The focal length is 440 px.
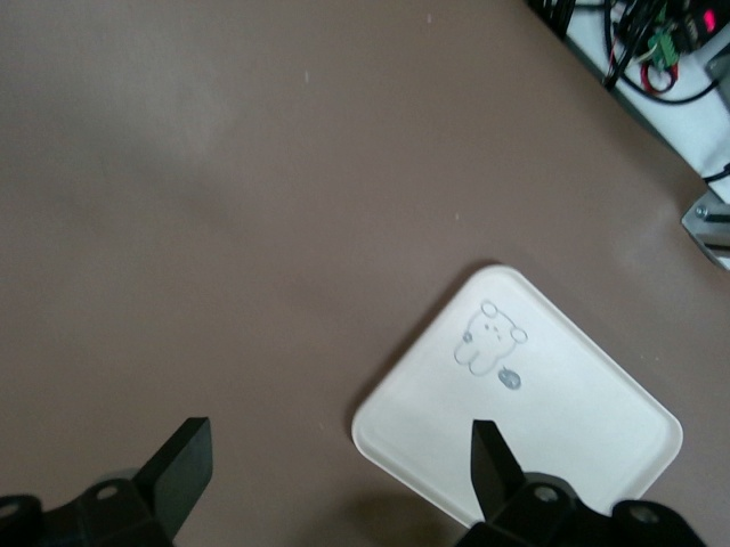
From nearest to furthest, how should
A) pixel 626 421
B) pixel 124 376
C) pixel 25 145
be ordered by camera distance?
1. pixel 25 145
2. pixel 124 376
3. pixel 626 421

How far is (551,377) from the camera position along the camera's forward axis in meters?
0.43

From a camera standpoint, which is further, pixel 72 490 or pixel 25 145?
pixel 72 490

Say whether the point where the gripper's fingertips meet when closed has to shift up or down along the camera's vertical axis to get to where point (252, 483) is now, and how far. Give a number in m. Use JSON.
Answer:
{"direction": "down", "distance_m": 0.128}

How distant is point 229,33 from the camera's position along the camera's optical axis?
1.119 feet

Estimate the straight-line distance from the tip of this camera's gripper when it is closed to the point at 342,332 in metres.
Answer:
0.23

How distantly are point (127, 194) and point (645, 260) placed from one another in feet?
1.55

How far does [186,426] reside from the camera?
0.464ft

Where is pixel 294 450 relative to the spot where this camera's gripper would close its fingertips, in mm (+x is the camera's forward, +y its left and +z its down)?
(244, 58, 97)

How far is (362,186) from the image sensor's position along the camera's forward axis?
377mm

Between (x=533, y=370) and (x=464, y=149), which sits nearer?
(x=464, y=149)

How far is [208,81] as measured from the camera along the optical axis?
0.34 meters

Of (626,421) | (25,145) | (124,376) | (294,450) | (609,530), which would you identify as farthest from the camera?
(626,421)

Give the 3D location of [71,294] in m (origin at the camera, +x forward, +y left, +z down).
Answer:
(0.355, 0.241, 0.013)

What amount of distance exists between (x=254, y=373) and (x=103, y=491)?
289mm

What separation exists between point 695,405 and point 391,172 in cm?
41.0

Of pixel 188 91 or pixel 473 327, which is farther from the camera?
pixel 473 327

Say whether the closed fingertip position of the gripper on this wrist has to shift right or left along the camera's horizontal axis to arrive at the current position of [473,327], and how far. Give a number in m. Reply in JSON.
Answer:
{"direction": "right", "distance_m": 0.108}

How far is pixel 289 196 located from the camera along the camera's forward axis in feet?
1.21

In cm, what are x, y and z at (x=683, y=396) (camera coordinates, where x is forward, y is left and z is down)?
(46.5, -33.5, 12.5)

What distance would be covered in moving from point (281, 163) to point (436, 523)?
0.38 meters

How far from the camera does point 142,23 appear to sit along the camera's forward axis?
1.084 feet

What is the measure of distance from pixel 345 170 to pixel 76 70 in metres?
0.21

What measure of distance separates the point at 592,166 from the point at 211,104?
0.34 meters

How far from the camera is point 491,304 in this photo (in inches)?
16.05

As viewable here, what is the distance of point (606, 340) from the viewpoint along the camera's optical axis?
0.44 m

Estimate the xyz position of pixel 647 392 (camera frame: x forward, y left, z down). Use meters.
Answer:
(0.457, -0.290, 0.119)
